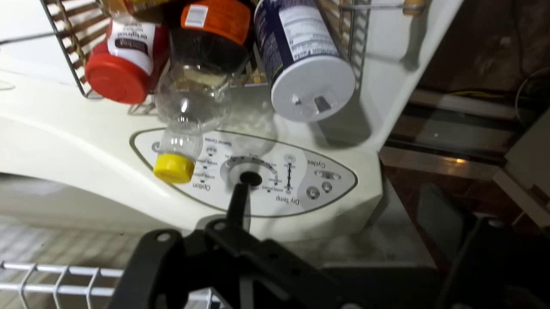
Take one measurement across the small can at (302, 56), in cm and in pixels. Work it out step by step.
Actual size ≈ 7.4 cm
Opposite edges: (264, 66), (337, 48)
Apparent size = √((337 − 264)² + (66 − 48)²) = 75 px
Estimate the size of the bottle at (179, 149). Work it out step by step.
Actual size ≈ 6.8 cm
Opposite edges: (168, 182), (191, 115)
Apparent size = √((191 − 168)² + (182 − 115)²) = 71 px
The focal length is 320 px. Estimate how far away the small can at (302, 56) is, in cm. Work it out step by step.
Depth = focal length × actual size / apparent size = 320 × 7.4 / 75 = 31.6 cm
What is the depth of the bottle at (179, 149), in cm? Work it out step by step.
Depth = focal length × actual size / apparent size = 320 × 6.8 / 71 = 30.6 cm
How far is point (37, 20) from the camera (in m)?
0.417
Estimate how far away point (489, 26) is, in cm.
136.6
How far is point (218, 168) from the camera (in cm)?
47.6
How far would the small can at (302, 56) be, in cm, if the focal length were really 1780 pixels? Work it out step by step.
Depth = focal length × actual size / apparent size = 1780 × 7.4 / 75 = 175.6 cm
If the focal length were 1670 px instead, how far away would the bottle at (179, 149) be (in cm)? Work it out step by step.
Depth = focal length × actual size / apparent size = 1670 × 6.8 / 71 = 159.9 cm
